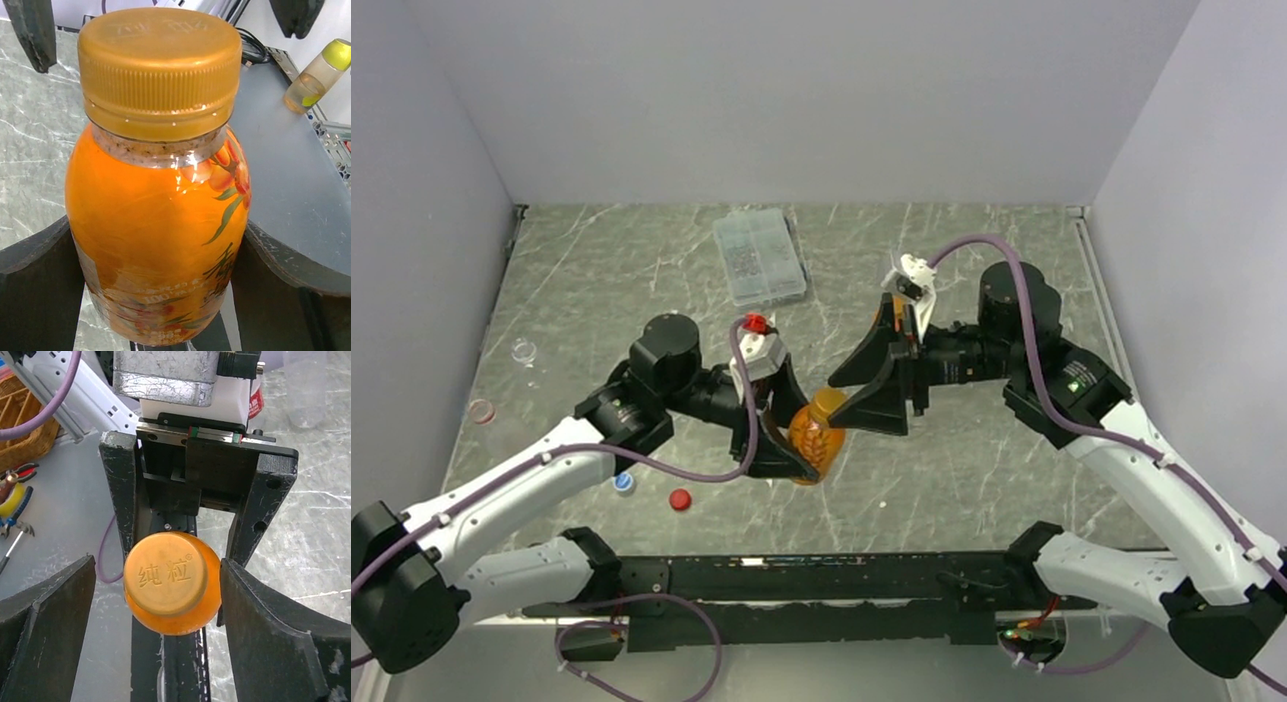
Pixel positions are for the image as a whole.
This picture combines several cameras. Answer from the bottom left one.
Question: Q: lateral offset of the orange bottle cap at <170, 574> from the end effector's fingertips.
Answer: 0.007 metres to the right

